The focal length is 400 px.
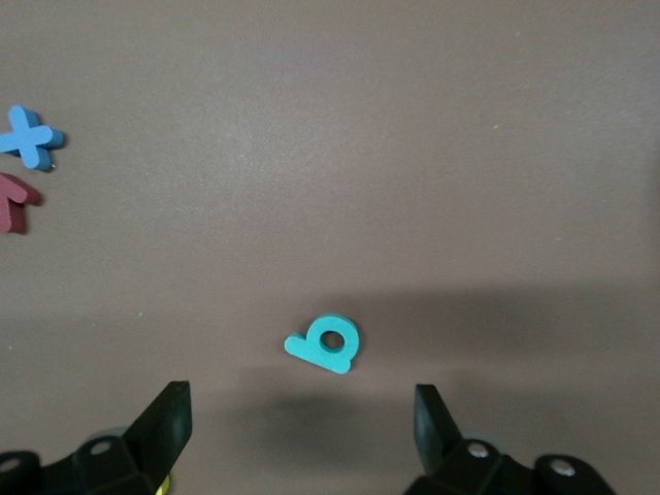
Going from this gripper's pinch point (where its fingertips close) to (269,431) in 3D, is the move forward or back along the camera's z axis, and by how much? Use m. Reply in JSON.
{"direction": "forward", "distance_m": 0.032}

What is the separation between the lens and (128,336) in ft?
0.656

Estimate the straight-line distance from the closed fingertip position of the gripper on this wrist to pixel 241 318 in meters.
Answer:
0.052

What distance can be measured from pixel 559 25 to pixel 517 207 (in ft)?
0.270

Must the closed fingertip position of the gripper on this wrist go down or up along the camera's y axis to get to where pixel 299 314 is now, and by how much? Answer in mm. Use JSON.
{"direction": "up", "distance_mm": 29}

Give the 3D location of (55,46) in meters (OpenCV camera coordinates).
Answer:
(-0.138, -0.100, 0.196)

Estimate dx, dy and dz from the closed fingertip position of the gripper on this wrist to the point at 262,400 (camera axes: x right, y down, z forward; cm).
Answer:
(-2.4, 1.5, 3.1)

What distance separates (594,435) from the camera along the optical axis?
0.182 metres

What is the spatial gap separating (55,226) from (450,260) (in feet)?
0.644

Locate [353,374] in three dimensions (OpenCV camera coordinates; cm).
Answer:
(1.0, 6.0, 19.0)

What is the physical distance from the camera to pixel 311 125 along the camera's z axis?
0.187m

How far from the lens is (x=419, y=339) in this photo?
0.613 ft

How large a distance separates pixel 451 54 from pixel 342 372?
0.153 meters

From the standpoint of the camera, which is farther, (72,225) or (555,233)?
(72,225)

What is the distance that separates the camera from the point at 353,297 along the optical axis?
0.619 feet

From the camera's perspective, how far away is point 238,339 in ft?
0.639

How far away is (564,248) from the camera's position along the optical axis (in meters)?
0.179

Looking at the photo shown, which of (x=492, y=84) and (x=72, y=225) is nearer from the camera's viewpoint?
(x=492, y=84)

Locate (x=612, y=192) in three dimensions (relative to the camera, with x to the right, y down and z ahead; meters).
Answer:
(0.124, -0.025, 0.176)

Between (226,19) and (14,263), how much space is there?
163 millimetres

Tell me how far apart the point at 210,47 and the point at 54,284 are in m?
0.142

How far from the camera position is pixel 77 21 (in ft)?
0.639

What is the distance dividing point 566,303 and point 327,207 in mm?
118

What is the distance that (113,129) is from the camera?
0.195 m
